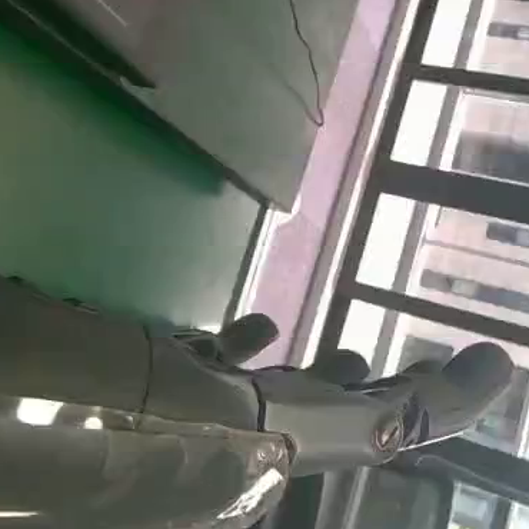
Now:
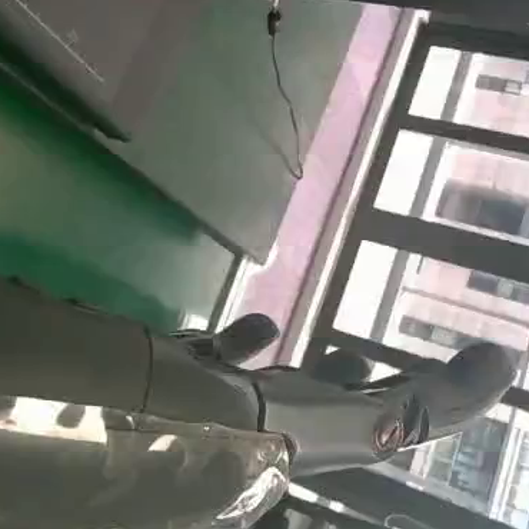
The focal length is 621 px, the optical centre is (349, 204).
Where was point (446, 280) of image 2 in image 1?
[465, 231]
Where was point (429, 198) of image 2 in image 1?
[445, 148]
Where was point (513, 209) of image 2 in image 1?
out of view
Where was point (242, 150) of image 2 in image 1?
[263, 98]
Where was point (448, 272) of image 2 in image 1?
[466, 222]
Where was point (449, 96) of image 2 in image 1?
[461, 44]
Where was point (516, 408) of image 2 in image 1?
out of view
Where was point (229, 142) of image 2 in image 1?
[250, 90]
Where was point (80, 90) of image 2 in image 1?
[106, 36]
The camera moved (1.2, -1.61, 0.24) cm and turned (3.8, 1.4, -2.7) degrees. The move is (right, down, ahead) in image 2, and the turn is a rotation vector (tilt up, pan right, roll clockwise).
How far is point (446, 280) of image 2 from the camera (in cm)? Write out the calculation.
In image 1: (465, 231)
Lens distortion: small
With the camera's turn undone = (465, 231) rotated by (-3.8, -1.4, 2.7) degrees = (448, 277)
Disparity in y = 277 - 280 = -3 px, too small to triangulate
Depth ≈ 322.6 cm
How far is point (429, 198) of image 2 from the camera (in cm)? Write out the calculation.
In image 1: (445, 148)
Lens distortion: small
With the camera's turn undone = (445, 148) rotated by (-3.8, -1.4, 2.7) degrees = (431, 194)
Disparity in y = 194 - 198 = -4 px, too small to triangulate
Depth ≈ 340.5 cm
